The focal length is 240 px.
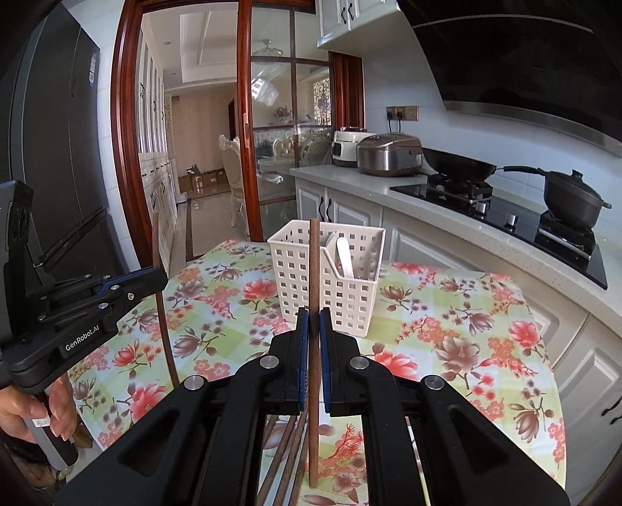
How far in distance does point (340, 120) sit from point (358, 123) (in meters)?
0.131

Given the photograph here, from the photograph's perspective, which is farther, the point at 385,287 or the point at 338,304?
the point at 385,287

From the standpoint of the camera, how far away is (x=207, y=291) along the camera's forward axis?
0.472m

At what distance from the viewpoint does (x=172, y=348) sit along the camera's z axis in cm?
32.8

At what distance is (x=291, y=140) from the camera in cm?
148.9

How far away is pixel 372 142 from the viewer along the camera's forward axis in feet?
3.361

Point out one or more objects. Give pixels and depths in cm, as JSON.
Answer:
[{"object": "white slotted basket", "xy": [331, 280], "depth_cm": 31.6}, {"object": "white utensil", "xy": [345, 257], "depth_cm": 35.1}]

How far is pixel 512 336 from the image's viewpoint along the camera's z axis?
29.9cm

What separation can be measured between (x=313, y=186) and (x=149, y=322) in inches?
41.37

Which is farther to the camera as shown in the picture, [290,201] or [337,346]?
[290,201]

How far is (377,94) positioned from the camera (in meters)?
1.303

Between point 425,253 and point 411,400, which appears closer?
point 411,400

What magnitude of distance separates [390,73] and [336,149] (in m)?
0.656

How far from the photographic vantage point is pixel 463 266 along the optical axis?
56.9 centimetres

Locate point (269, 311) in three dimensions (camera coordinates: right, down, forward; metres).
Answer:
(-0.076, 0.096, 0.414)

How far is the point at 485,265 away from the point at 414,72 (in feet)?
3.937

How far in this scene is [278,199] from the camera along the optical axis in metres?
1.621

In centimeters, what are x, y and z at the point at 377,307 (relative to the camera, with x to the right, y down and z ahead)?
(11.5, 8.9, 41.2)
